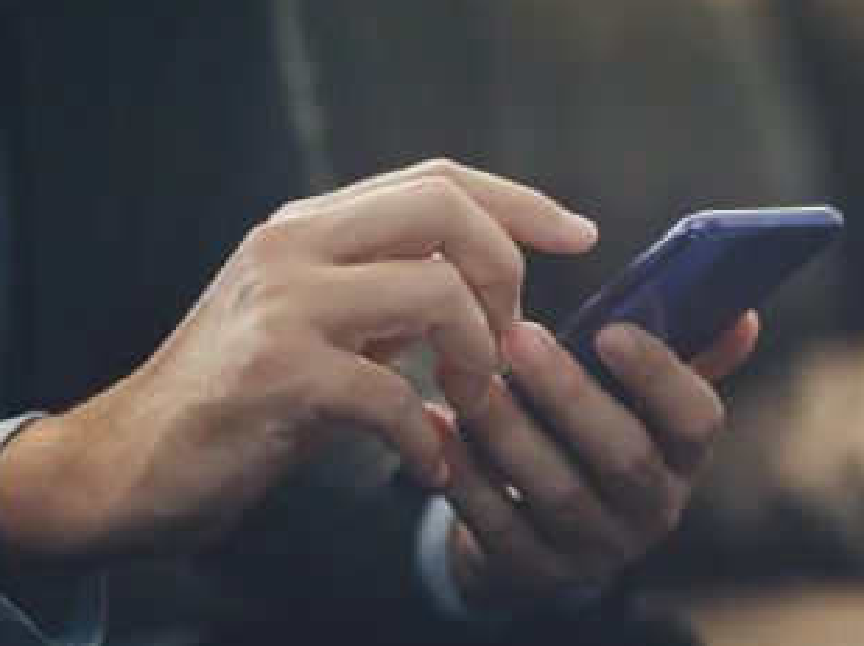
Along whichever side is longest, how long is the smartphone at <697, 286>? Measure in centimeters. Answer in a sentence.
Judging from the image, the smartphone at <697, 286> is about 14.2 cm long.
